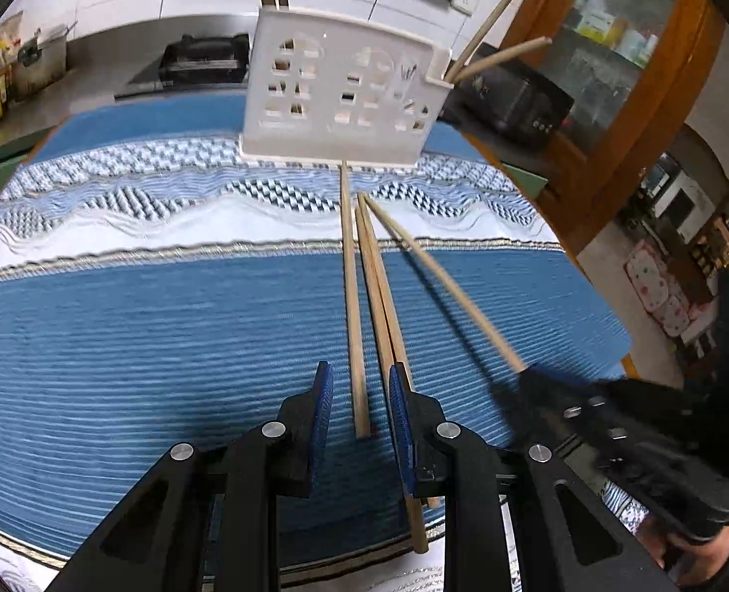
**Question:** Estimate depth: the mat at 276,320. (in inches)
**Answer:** 6.5 in

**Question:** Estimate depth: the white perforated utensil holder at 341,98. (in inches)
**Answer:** 8.7 in

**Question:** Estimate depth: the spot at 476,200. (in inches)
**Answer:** 12.1 in

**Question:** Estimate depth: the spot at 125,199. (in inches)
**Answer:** 6.9 in

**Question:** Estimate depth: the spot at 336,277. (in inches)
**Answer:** 7.7 in

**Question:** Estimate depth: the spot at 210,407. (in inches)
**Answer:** 5.0 in

